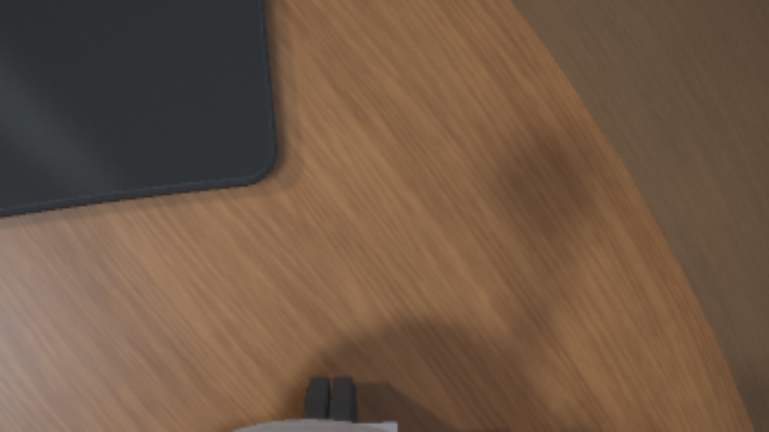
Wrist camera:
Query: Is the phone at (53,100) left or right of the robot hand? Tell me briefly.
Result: The phone at (53,100)? left.
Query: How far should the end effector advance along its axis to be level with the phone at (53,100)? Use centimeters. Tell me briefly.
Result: About 0.7 cm along the axis.
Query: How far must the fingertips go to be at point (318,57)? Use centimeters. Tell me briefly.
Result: Distance is 11.4 cm.
